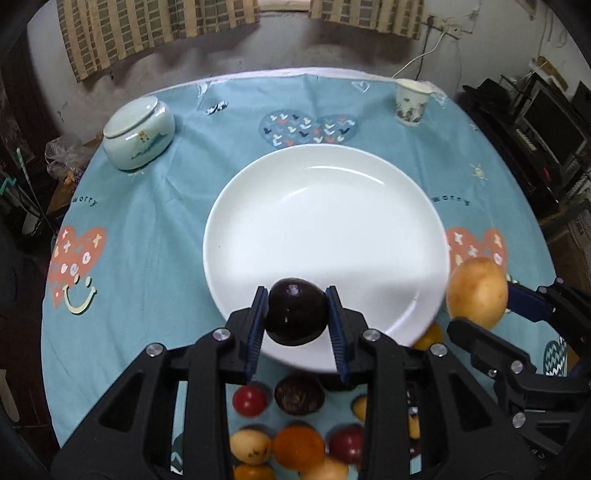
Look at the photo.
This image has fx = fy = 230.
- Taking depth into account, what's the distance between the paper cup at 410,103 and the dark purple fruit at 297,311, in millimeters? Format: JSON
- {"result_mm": 405}
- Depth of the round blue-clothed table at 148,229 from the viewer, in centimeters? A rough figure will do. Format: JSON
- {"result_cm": 24}
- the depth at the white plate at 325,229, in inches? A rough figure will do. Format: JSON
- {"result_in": 10}
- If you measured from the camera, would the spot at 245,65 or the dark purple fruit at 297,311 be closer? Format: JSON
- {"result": "dark purple fruit at 297,311"}
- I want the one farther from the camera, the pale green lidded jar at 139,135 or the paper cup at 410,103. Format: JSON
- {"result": "paper cup"}
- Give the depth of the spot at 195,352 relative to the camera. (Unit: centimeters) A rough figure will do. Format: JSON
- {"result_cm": 7}
